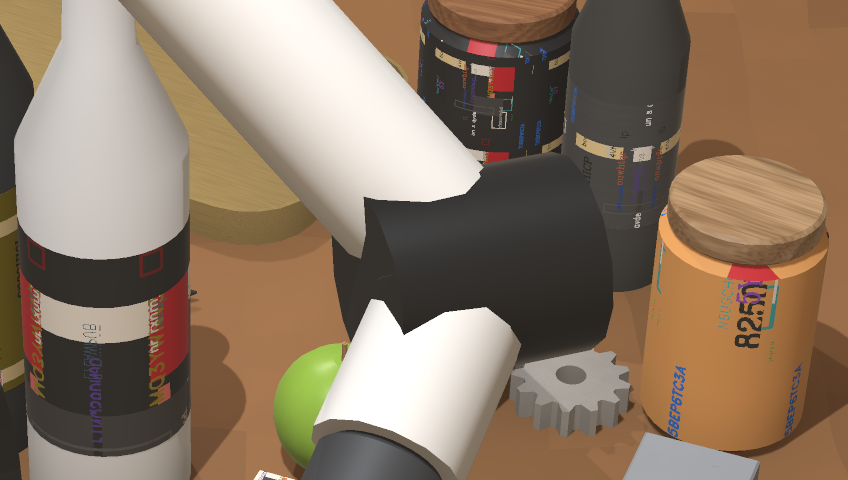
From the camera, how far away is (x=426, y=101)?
1.460m

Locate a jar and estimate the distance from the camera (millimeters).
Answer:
[734,303], 1290 millimeters

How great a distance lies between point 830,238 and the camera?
150.3 centimetres

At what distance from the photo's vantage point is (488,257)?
0.830 meters

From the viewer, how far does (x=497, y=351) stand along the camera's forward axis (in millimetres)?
831

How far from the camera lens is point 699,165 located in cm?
132.4

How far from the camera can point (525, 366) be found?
4.501ft

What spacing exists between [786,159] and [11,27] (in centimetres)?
46.1

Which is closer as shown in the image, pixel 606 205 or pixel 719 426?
pixel 719 426

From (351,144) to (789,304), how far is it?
1.656ft

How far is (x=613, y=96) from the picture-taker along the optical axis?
1.386m

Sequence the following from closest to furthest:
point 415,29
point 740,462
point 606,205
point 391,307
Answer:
point 391,307
point 740,462
point 606,205
point 415,29

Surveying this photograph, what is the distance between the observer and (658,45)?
54.10 inches

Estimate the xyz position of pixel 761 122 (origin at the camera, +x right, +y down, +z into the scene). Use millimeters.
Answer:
(194, -67, 1596)

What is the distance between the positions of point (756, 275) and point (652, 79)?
0.143 meters

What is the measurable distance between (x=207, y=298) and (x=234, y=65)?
0.607 metres

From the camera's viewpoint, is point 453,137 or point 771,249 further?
point 771,249

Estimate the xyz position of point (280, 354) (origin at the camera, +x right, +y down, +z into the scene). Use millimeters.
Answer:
(-72, 58, 1397)
